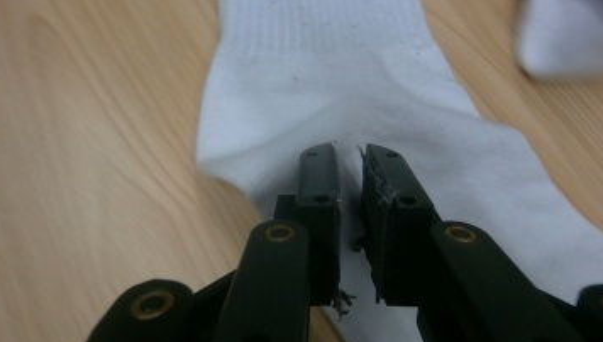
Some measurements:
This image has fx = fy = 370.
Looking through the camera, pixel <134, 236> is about 0.108 m away.
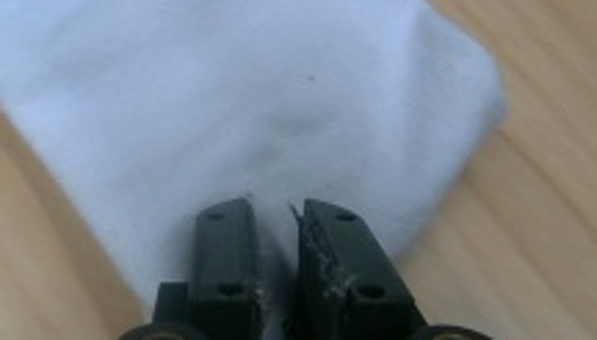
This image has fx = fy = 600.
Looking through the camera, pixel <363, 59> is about 0.117 m away.
